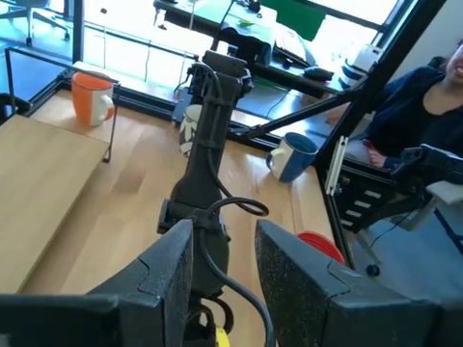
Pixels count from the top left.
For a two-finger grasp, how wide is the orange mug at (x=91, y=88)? Looks like 0.085 meters.
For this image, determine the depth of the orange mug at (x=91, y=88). About 0.653 meters from the camera.
